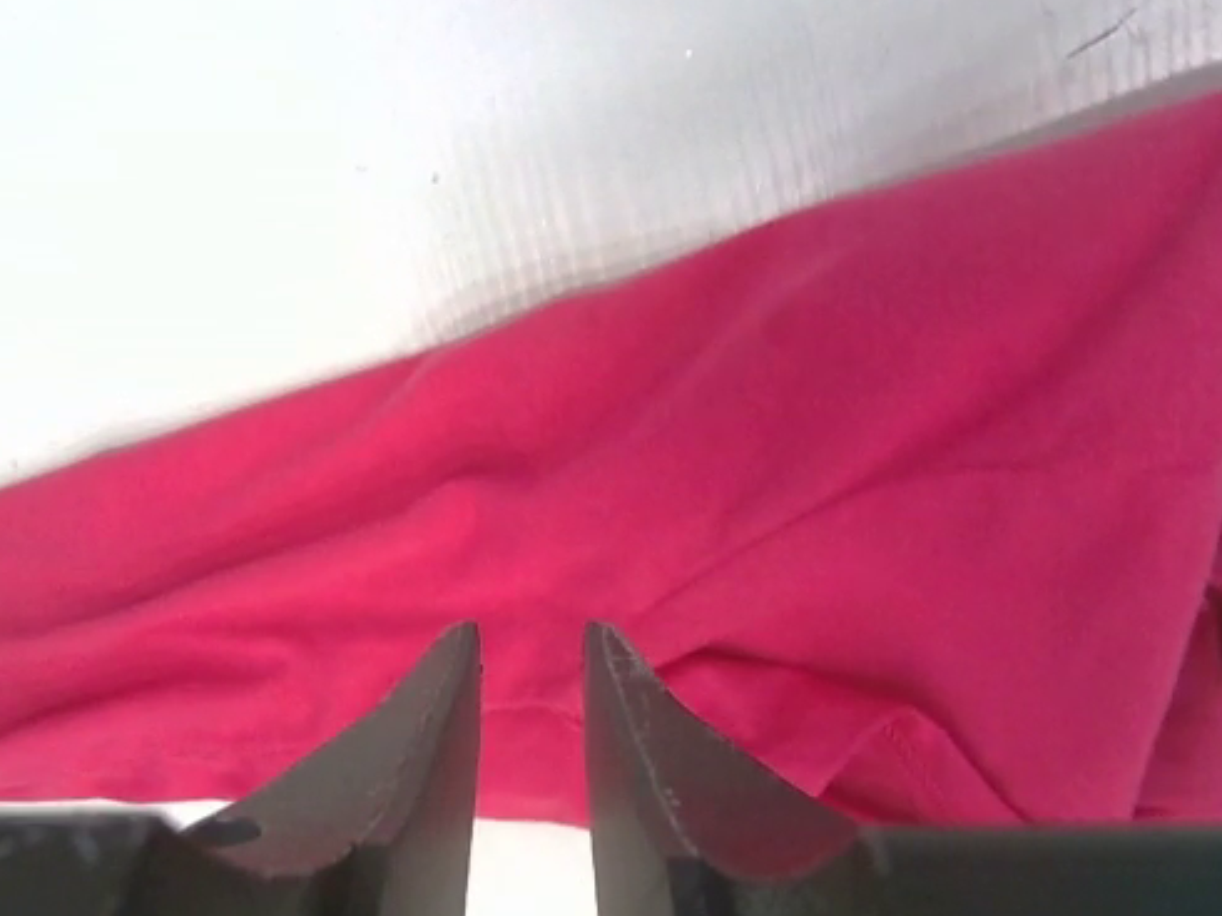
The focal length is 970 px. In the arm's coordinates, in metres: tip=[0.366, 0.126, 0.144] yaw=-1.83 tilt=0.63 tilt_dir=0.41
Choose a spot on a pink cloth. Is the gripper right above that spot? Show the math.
Pink cloth: at (879, 466)
Spot straight below the gripper: (712, 446)
Offset right in the picture ≈ 0.040 m
Offset up in the picture ≈ 0.001 m
Picture right, in the arm's axes = (cos(yaw), sin(yaw)) = (cos(-1.83), sin(-1.83)) = (-0.256, -0.967)
Picture up, in the arm's axes = (-sin(yaw), cos(yaw)) = (0.967, -0.256)
Move = offset right * picture right + offset up * picture up = 0.040 * (-0.256, -0.967) + 0.001 * (0.967, -0.256) = (-0.009, -0.039) m
New position = tip + move = (0.366, 0.126) + (-0.009, -0.039) = (0.357, 0.087) m
Distance to move = sqrt((-0.009)^2 + (-0.039)^2) = 0.040 m
Lined up (within 0.02 m)? 0.040 >= 0.02, so no
